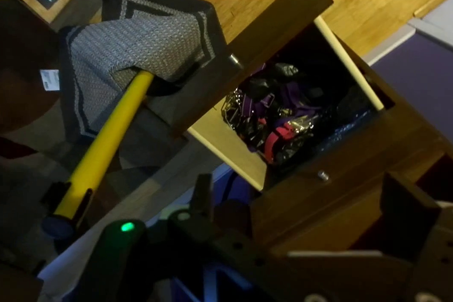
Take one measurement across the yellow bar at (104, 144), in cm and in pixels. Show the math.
Physical size ≈ 6.1 cm
Edge pixels: (94, 139), (115, 151)
Size in the image = √((115 − 94)² + (151 − 139)²) = 24 px
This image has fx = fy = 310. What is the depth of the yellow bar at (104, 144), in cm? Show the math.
Depth = focal length × physical size / size in the image = 310 × 6.1 / 24 = 78.8 cm
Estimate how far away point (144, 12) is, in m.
1.362
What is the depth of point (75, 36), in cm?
131.7
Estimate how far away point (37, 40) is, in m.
1.389
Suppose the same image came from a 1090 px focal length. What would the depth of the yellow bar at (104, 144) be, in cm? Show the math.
Depth = focal length × physical size / size in the image = 1090 × 6.1 / 24 = 277.0 cm
